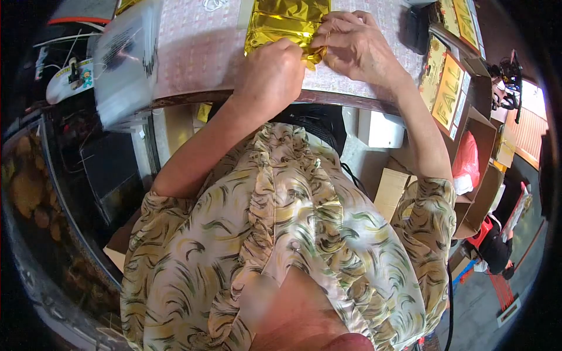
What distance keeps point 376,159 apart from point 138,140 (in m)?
1.565

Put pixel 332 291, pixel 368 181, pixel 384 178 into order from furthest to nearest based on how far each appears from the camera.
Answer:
pixel 368 181, pixel 384 178, pixel 332 291

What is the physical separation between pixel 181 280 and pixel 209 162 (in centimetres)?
15.3

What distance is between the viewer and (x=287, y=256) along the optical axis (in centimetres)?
16.2

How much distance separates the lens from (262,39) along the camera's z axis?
0.777 ft

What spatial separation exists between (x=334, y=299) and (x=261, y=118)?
214mm

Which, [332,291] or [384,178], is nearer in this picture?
[332,291]

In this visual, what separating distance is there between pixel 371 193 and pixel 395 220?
3.379 feet

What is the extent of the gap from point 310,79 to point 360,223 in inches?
9.24

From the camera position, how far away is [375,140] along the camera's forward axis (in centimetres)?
85.4

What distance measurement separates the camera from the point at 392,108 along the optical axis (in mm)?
269

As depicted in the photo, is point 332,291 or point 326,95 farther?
point 326,95

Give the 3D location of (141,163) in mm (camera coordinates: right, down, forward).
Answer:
(-918, -80, 965)

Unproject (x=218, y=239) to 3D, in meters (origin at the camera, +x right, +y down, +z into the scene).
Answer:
(-0.054, 0.059, 0.152)

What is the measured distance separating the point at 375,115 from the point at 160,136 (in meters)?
1.342

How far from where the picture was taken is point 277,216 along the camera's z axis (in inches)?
6.97

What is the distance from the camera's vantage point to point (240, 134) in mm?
221

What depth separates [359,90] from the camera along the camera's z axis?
0.266 metres

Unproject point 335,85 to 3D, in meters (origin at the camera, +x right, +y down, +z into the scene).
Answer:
(0.099, -0.153, 0.268)

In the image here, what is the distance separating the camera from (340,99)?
27.2 cm

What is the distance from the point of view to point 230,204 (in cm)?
17.0

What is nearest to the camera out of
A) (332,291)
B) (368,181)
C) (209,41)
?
(332,291)
